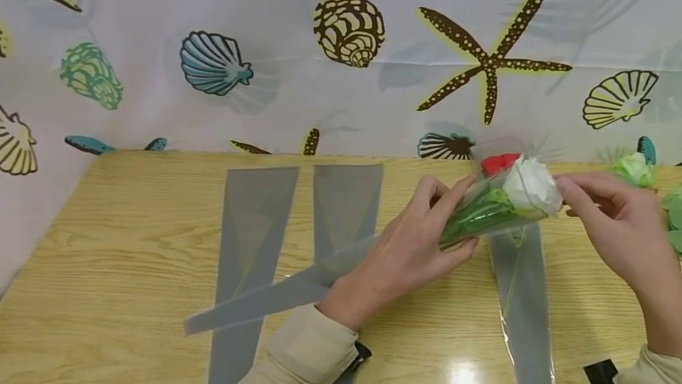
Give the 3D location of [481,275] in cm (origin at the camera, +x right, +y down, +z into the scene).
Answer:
(17.8, 11.9, 53.8)

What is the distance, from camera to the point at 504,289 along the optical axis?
508mm

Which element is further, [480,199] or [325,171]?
[325,171]

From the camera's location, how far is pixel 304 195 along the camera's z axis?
662 mm

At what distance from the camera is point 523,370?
0.45 metres

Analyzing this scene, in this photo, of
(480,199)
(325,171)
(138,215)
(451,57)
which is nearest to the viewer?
(480,199)

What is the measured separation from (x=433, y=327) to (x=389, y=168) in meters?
0.29

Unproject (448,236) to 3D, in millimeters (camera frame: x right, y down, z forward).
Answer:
(119, 55, 473)

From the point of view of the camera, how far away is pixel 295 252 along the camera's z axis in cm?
59.4

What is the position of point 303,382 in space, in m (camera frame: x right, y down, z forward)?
(-0.033, 0.189, 0.398)

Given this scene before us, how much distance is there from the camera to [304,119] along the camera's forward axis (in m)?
0.66

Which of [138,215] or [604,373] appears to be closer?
[604,373]

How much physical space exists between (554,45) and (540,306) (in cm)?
35.0

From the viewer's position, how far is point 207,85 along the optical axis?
1.999ft

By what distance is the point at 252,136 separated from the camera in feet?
2.30

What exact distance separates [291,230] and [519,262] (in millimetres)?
308

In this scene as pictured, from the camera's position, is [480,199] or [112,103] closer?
[480,199]

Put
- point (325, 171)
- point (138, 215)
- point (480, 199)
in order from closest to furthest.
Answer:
point (480, 199)
point (138, 215)
point (325, 171)

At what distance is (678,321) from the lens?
30.0cm

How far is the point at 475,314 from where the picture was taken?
19.99 inches

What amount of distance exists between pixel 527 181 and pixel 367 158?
12.59 inches

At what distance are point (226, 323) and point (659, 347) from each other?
452mm

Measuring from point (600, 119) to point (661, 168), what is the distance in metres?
0.17
